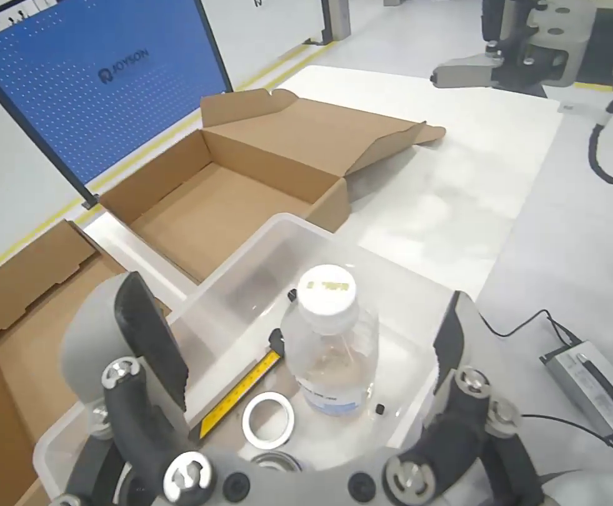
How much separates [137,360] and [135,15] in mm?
2719

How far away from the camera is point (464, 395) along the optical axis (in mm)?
76

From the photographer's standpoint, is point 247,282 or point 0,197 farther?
point 0,197

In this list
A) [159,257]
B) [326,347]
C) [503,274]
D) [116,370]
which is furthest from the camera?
[503,274]

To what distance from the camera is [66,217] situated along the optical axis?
6.849 ft

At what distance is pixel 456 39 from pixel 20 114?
3453 millimetres

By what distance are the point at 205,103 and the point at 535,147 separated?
0.555m

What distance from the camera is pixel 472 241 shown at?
37.5 centimetres

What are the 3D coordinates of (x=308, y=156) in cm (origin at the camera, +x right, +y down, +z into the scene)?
(0.3, -13.9, 44.2)

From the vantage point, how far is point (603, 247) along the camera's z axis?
3.747ft

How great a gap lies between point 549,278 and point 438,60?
2.232 meters

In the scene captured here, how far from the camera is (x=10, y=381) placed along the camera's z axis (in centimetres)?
34.3

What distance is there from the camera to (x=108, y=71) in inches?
78.23

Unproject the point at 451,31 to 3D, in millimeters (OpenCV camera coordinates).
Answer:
(1382, -2121, 2920)

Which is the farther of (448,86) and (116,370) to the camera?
(448,86)

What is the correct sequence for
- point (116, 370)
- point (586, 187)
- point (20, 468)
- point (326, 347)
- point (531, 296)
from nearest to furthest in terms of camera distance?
point (116, 370)
point (326, 347)
point (20, 468)
point (531, 296)
point (586, 187)

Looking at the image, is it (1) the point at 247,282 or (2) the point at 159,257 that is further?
(2) the point at 159,257

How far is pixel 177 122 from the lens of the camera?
8.264ft

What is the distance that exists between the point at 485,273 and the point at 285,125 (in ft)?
1.403

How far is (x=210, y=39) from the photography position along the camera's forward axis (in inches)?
95.72

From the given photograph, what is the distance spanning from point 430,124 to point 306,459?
0.561m

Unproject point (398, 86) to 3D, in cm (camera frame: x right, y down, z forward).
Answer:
(19.8, -35.9, 66.5)

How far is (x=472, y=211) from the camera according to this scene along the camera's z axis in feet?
1.333
